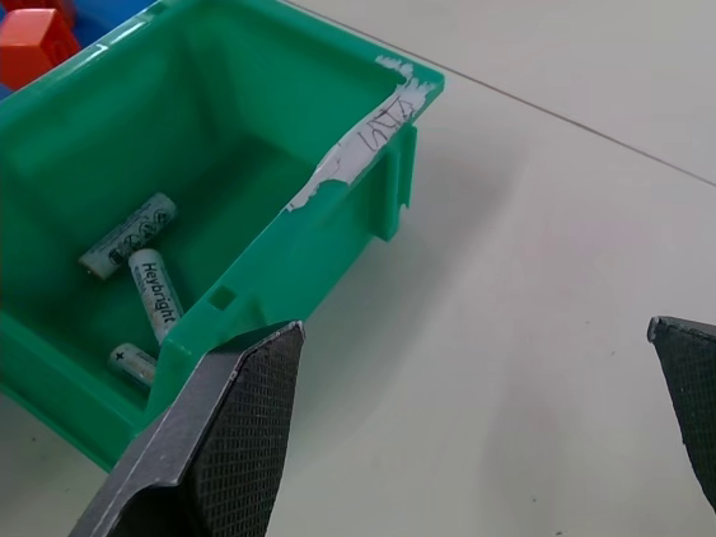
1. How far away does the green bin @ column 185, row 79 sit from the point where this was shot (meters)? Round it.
0.23 meters
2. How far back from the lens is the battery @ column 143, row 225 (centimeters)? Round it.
23 centimeters
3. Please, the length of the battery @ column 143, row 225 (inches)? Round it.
2 inches
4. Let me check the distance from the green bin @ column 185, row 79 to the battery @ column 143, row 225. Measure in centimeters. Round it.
7 centimeters
